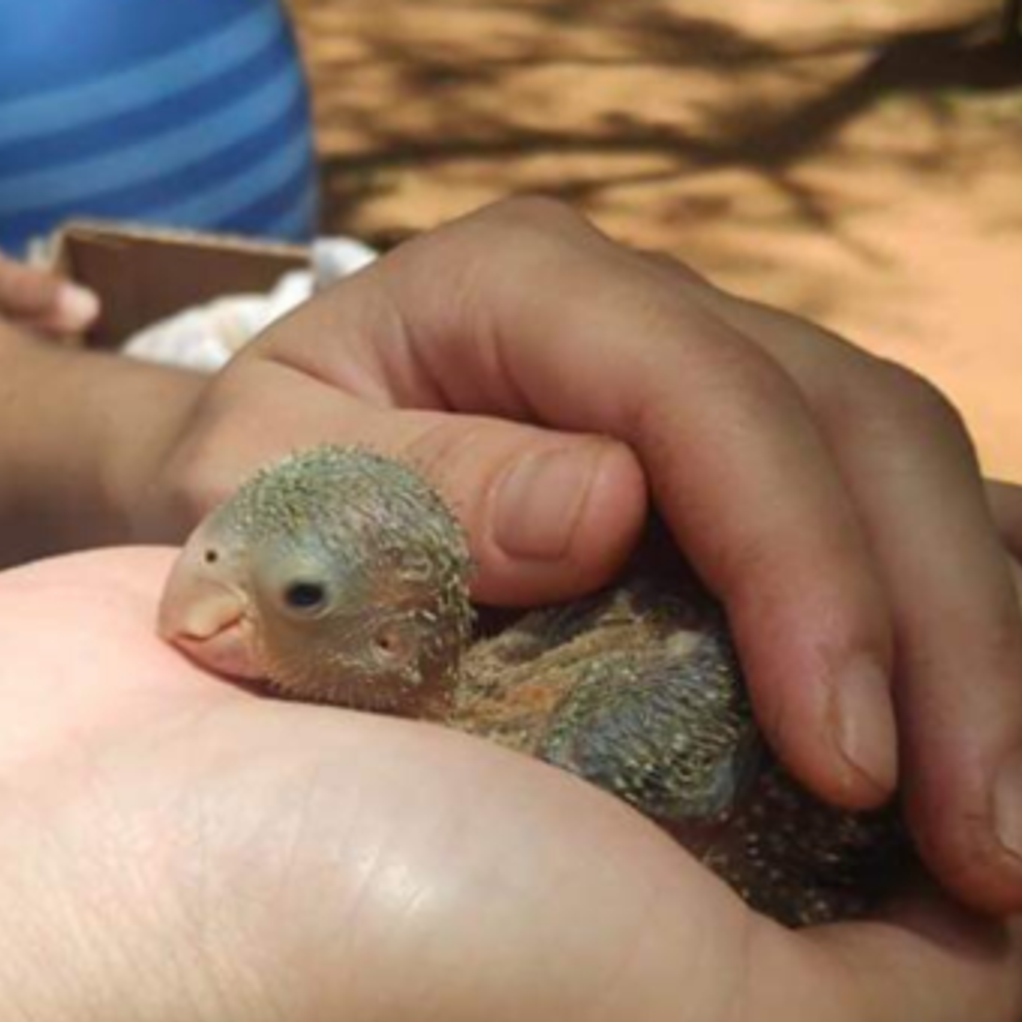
Distance (the baby parrot chick at pixel (515, 680), pixel (31, 737)) (centimetres): 9.2
pixel (272, 1014) camera range (centimetres): 26.9
d(pixel (272, 1014), pixel (972, 780)) (centimetres): 10.4
the baby parrot chick camera depth (centimetres): 35.5
pixel (972, 780) depth estimate (centimetres): 32.1
pixel (368, 542) distance from lens (centimetres): 33.0
